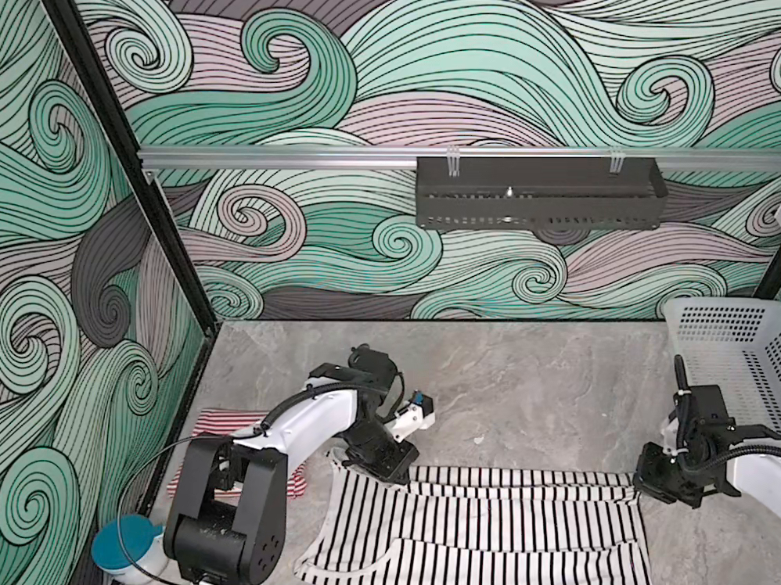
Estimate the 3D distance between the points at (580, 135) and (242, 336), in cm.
78.5
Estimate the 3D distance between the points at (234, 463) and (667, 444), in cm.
77.6
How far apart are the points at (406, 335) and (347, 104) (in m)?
0.468
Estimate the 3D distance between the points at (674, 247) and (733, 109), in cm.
27.5
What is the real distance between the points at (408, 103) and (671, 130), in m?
0.439
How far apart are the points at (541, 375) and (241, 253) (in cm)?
65.9
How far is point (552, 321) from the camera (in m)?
1.259
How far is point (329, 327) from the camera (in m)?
1.229
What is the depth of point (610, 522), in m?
0.937
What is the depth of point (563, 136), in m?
0.961
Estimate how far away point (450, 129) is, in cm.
94.9
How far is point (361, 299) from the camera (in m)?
1.223
